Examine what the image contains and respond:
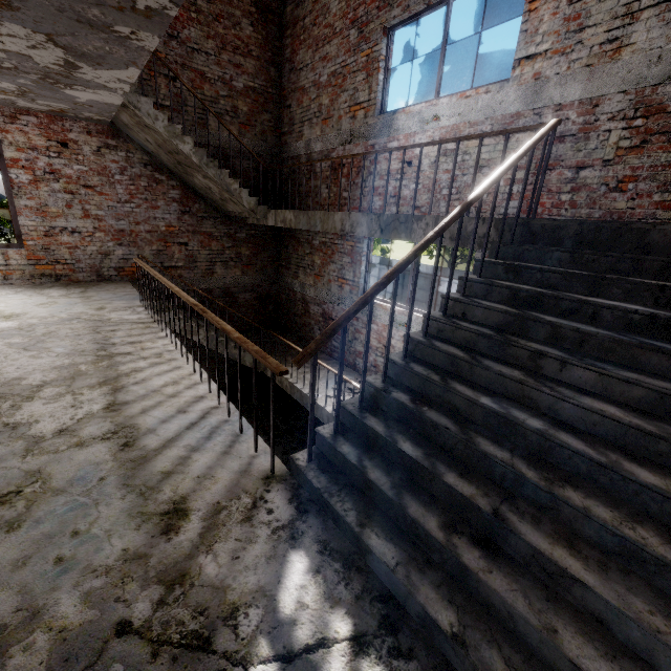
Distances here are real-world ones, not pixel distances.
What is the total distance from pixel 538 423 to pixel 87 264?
884 centimetres

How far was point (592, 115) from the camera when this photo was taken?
3.86 m

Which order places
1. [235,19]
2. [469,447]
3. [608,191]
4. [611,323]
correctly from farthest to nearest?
1. [235,19]
2. [608,191]
3. [611,323]
4. [469,447]

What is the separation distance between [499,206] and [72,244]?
8.28 metres

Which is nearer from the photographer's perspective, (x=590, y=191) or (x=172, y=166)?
(x=590, y=191)

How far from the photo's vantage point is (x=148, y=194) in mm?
7680

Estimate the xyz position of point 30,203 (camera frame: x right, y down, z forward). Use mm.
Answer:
(-5965, -2577, 6570)

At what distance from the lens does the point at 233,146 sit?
27.7 feet

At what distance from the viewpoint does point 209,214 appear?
859 centimetres

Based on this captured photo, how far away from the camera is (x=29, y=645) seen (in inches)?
52.1

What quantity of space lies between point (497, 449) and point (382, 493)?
67 centimetres

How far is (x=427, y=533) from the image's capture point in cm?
164

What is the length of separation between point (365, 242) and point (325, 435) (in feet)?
18.5

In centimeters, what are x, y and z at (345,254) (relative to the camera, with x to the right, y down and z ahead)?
(23, -186, 768)

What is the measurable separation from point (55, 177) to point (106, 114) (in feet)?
5.74

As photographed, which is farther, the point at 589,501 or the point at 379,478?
the point at 379,478

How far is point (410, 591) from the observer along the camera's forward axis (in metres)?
1.48

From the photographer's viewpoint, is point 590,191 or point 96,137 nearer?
point 590,191

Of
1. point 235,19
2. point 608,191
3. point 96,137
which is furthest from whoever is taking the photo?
point 235,19

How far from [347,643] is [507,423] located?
129cm

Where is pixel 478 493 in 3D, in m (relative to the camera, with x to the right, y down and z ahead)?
(0.71, 0.78, 1.67)

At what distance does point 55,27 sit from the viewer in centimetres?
317

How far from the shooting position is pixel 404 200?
6148mm
